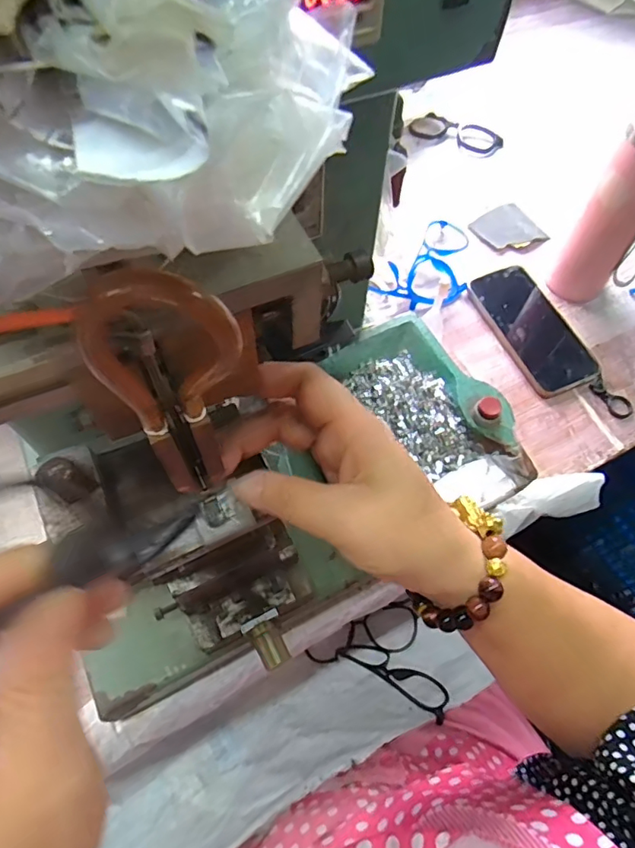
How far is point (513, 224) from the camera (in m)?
0.63
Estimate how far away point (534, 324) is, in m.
0.56
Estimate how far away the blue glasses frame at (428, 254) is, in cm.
59.6
